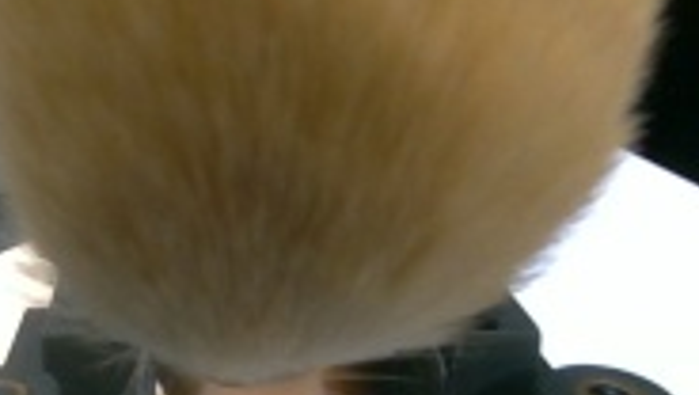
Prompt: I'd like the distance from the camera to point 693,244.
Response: ~58.1 cm

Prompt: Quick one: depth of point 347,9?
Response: ~5.1 cm

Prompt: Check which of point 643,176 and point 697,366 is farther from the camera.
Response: point 643,176

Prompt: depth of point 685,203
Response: ~62.6 cm

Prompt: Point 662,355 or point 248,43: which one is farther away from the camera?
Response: point 662,355

